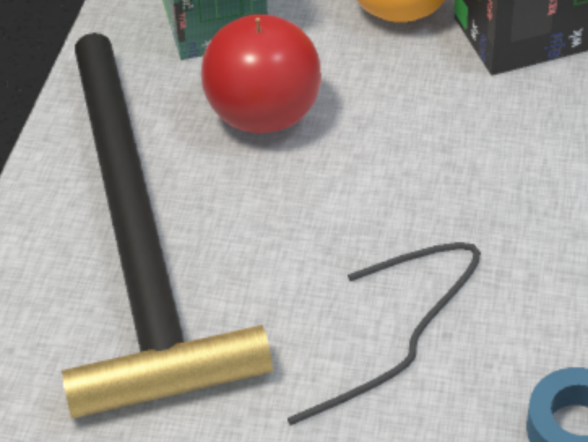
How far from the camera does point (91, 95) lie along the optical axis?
3.089 ft

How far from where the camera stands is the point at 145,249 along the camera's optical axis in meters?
0.850

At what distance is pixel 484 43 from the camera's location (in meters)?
0.968

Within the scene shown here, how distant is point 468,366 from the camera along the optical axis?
81.7 centimetres

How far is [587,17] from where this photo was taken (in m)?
0.962

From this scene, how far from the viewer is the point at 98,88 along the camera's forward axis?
94.2 centimetres

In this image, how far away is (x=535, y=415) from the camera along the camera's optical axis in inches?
30.37

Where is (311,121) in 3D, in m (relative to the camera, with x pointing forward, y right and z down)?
(0.951, 0.011, -0.065)

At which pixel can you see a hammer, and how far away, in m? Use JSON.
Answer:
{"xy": [145, 272], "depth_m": 0.838}

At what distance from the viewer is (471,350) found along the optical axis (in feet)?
2.705
